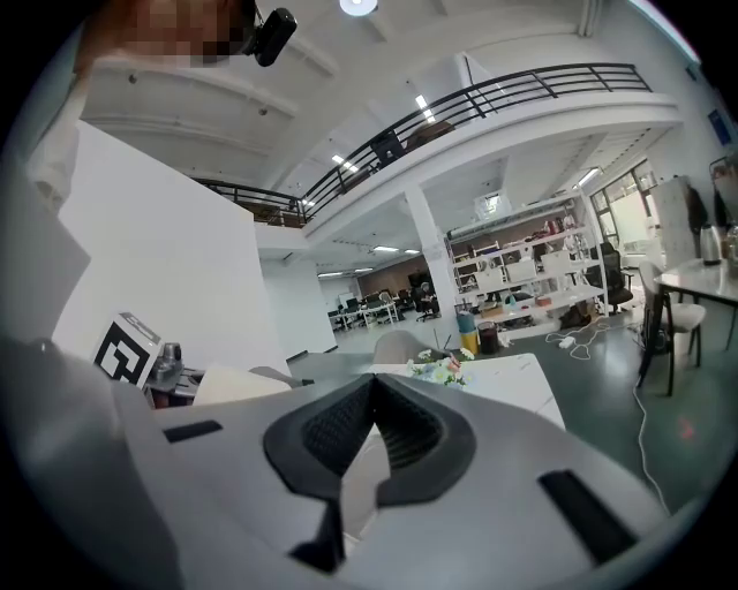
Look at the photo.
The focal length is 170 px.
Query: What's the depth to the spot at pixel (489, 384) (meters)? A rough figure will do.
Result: About 0.4 m.
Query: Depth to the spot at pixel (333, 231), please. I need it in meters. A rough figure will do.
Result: 3.1 m.
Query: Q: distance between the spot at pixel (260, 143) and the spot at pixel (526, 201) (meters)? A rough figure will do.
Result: Best guess: 7.8 m.
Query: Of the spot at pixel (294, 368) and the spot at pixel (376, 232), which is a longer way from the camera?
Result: The spot at pixel (376, 232) lies farther out.
